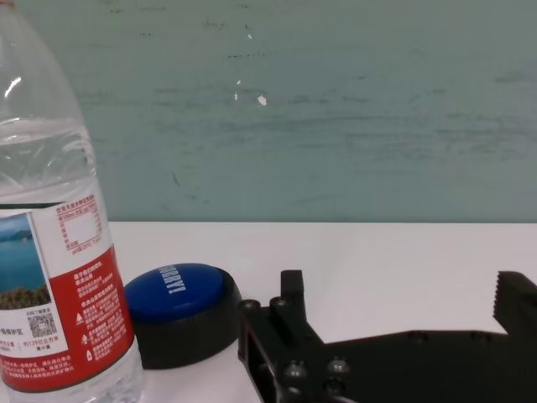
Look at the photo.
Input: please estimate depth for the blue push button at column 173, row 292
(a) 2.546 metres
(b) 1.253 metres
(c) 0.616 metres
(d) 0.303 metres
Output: d
